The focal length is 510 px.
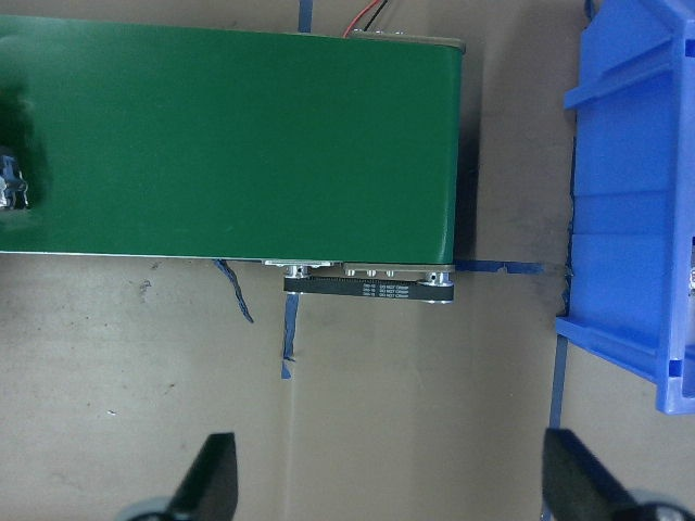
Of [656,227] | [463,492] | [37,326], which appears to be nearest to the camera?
[656,227]

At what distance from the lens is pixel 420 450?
0.439 meters

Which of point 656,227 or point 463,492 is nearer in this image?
point 656,227

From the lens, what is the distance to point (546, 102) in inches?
16.72

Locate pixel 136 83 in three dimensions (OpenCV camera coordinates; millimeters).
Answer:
(-139, -116, 328)

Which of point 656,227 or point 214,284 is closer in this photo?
point 656,227

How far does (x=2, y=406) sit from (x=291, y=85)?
340 mm

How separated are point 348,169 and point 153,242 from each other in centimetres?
13.8

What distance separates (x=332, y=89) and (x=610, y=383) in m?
0.351

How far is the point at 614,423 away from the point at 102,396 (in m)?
0.442

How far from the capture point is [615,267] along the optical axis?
1.208 feet

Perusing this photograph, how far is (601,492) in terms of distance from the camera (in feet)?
0.366

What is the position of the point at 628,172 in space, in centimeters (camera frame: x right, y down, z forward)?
(19.4, -6.2, 35.1)

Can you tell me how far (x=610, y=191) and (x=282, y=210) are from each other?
0.791ft

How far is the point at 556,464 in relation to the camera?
136mm

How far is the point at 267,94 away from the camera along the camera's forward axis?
337 mm

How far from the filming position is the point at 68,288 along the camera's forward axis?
39.9cm

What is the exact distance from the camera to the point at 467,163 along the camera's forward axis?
1.384ft

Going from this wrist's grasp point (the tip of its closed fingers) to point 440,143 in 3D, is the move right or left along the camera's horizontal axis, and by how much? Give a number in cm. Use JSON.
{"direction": "right", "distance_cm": 5.1}

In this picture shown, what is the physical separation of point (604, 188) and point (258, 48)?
271mm

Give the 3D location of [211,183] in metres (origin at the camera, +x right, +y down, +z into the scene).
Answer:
(-0.092, -0.051, 0.337)

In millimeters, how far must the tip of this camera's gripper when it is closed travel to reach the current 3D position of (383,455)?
297

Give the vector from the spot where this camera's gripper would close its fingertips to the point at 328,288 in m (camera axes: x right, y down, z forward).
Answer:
(-0.027, -0.037, 0.209)

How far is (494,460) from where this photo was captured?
0.446m

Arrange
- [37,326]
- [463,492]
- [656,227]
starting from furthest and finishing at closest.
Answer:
[463,492], [37,326], [656,227]

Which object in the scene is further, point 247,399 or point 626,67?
point 247,399

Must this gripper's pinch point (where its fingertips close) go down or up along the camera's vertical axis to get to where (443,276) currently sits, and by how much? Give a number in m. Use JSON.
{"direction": "up", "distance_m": 0.047}
